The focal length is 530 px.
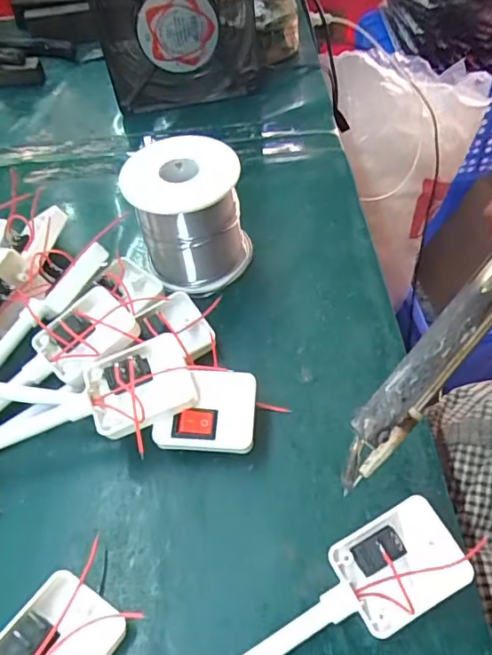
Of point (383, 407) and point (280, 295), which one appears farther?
point (280, 295)

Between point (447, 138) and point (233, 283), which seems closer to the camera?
point (233, 283)

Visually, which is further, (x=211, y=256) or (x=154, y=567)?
(x=211, y=256)

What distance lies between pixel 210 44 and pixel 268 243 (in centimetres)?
18.5

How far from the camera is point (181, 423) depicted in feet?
0.81

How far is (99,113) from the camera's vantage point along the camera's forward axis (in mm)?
452

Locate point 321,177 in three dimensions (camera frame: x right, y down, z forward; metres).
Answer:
(0.055, -0.109, 0.384)

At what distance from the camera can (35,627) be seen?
0.669 feet

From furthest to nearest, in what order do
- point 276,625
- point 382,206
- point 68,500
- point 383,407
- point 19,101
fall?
1. point 382,206
2. point 19,101
3. point 68,500
4. point 276,625
5. point 383,407

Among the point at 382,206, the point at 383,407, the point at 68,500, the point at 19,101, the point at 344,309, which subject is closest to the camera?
the point at 383,407

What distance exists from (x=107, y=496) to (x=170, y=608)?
60mm

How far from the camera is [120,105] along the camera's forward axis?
445mm

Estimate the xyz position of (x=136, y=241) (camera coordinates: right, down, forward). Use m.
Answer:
(-0.073, -0.057, 0.356)

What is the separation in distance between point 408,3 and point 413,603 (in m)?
1.19

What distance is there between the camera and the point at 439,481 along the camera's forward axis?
0.24m

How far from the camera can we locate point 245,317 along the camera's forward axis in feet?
1.02

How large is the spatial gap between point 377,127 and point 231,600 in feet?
2.19

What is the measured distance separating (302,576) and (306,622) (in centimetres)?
2.1

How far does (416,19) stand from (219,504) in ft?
3.70

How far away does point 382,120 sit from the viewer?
72.9cm

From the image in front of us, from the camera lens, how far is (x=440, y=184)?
2.740 feet

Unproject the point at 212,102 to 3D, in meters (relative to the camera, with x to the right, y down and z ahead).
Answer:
(-0.028, -0.191, 0.455)

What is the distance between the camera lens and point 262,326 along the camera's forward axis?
307 millimetres
